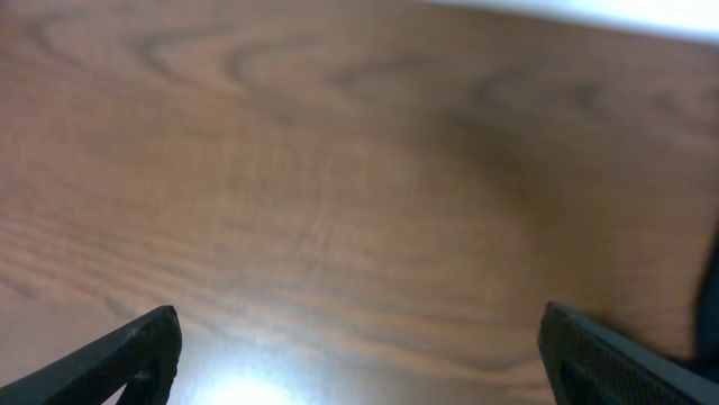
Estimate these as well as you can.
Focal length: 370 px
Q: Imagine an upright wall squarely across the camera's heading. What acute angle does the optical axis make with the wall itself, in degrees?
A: About 10 degrees
